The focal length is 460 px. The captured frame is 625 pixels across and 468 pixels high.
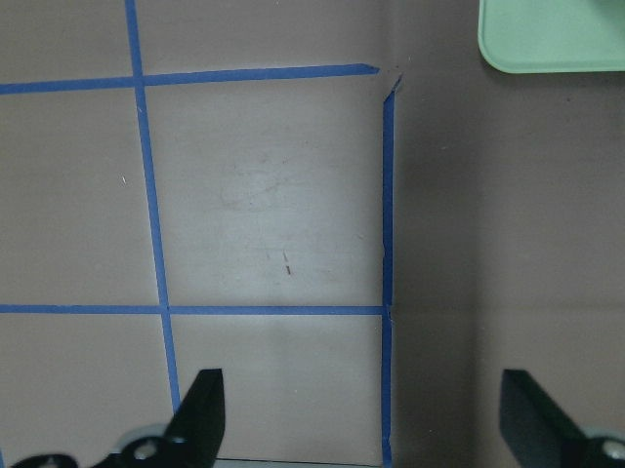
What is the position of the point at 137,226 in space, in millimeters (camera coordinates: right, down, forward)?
(-193, -7, 480)

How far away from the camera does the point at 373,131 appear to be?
17.20 inches

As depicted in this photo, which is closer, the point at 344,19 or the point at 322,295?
the point at 344,19

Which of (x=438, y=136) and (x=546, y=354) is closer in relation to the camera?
(x=438, y=136)

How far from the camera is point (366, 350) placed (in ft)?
1.612

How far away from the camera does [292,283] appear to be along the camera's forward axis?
0.481 m

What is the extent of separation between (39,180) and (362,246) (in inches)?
13.59

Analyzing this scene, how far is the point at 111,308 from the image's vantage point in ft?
1.667

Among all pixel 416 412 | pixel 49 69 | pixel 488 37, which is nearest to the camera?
pixel 488 37

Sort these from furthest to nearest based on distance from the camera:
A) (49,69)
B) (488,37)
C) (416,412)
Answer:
(416,412) > (49,69) > (488,37)

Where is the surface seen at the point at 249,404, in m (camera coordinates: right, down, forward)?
(-0.081, 0.194, 0.520)

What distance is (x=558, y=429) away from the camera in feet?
0.343

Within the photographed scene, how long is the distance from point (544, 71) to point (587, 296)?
0.225 m

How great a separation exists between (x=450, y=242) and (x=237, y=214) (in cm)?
21.7

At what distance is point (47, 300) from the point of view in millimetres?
512

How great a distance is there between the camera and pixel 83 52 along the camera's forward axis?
0.442 m

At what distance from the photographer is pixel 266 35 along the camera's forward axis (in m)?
0.425

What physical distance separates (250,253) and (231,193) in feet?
0.212

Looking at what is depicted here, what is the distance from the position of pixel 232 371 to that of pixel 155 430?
12.1 cm

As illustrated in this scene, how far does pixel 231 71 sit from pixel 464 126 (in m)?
0.226

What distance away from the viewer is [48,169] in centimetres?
47.4

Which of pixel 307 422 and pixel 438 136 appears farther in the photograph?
pixel 307 422

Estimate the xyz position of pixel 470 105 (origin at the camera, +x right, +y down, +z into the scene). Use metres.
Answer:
(0.139, -0.119, 0.424)
